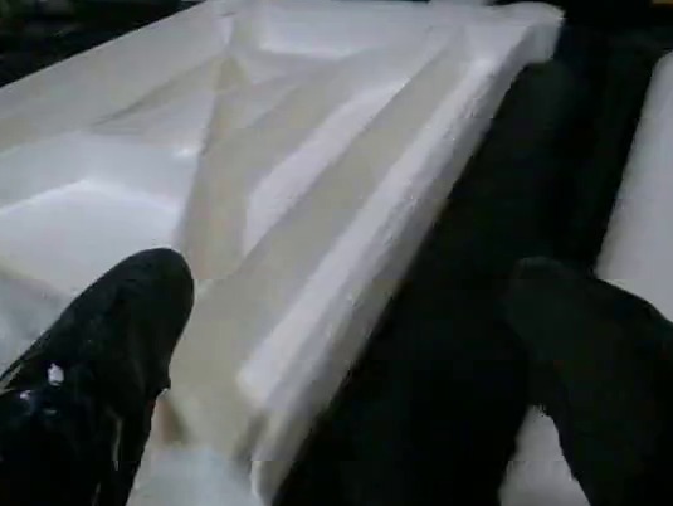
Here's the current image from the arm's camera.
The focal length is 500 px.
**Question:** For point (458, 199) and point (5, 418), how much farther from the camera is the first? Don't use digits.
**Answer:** twenty-eight centimetres

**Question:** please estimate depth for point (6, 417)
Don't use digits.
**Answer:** six centimetres

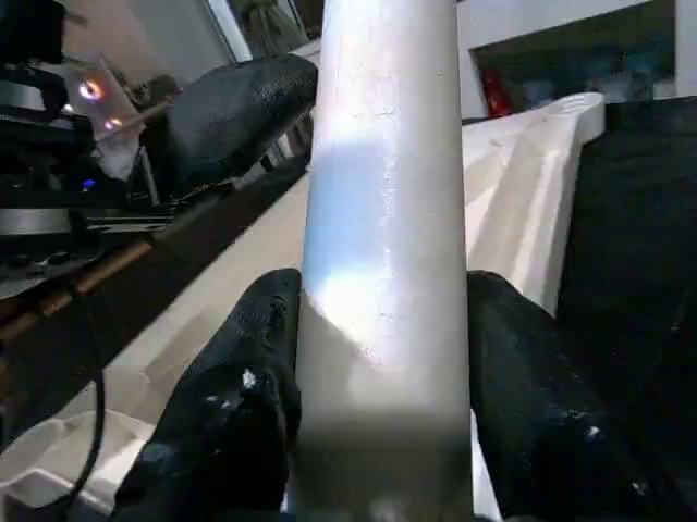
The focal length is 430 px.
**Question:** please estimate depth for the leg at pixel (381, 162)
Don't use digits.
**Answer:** nine centimetres

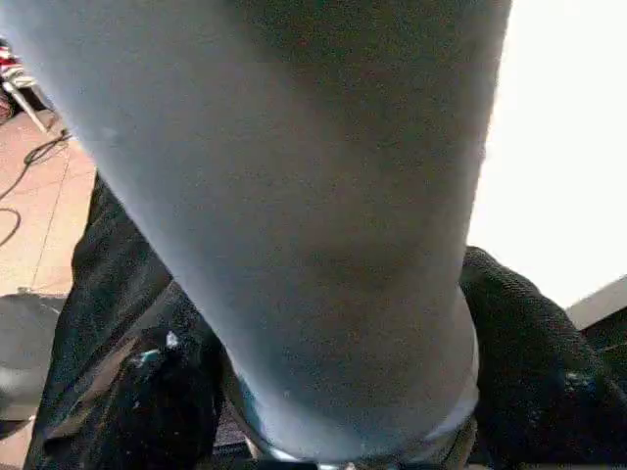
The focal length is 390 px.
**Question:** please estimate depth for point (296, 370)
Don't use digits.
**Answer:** seven centimetres

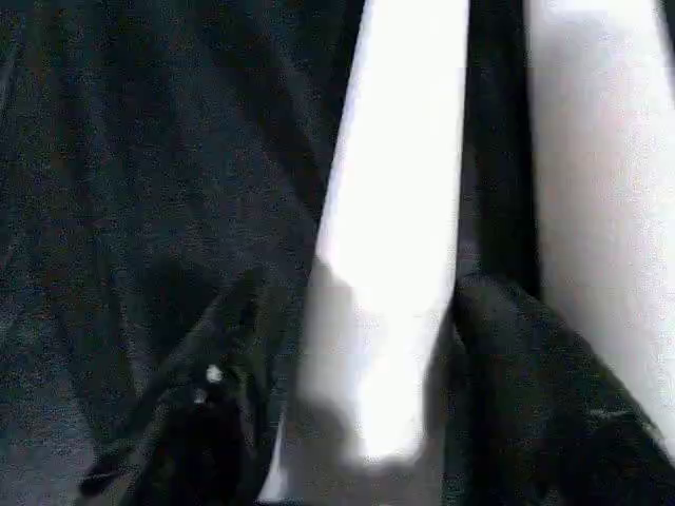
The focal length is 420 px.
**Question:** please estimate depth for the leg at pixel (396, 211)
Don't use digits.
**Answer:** ten centimetres

